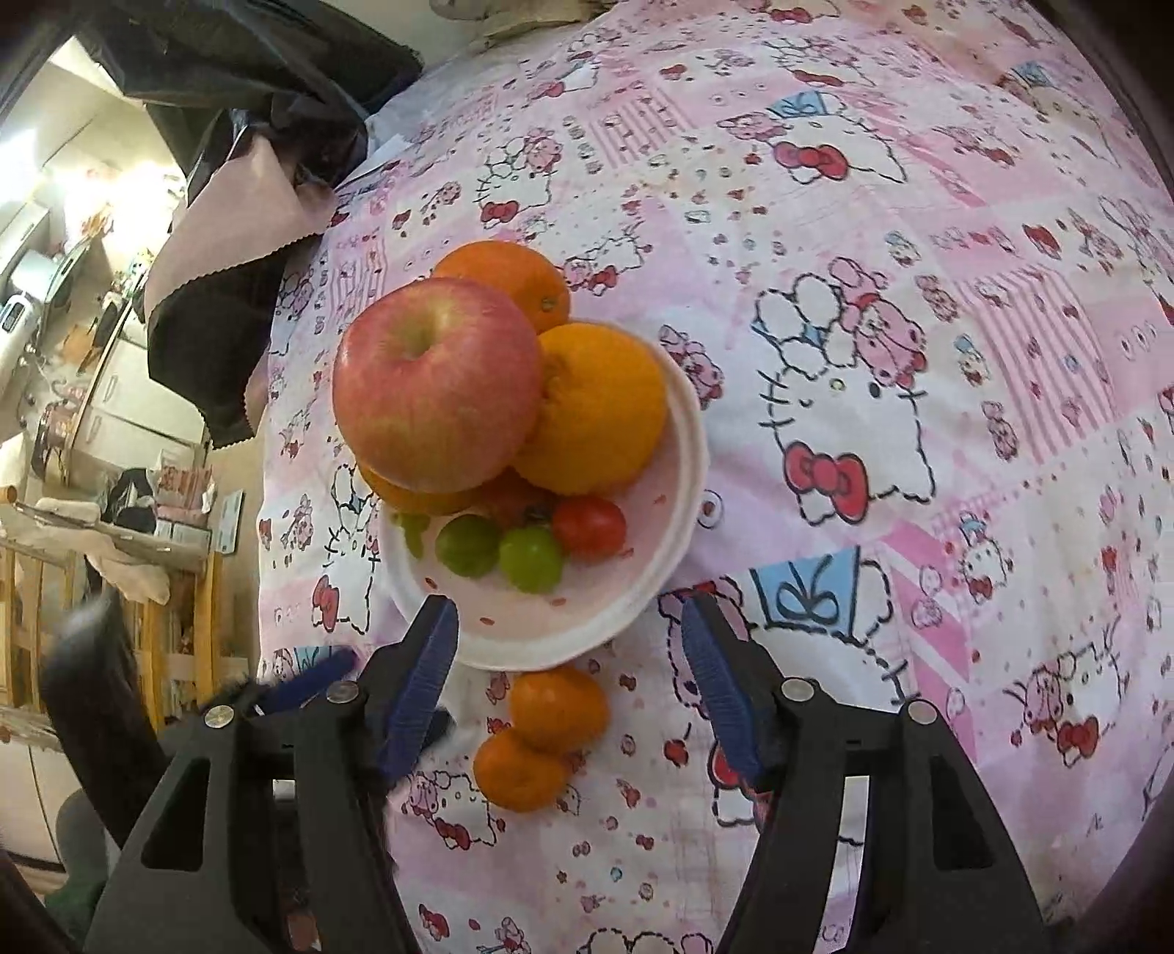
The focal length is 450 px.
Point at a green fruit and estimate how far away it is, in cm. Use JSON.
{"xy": [532, 558], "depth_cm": 21.4}
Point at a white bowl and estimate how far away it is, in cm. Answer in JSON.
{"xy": [511, 630], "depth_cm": 21.9}
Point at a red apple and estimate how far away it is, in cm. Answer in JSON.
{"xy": [438, 372], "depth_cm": 13.5}
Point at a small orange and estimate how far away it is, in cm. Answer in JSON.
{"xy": [515, 269], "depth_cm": 20.6}
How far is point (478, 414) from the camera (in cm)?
14.1
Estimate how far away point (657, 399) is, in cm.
19.8
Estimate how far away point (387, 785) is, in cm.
6.2
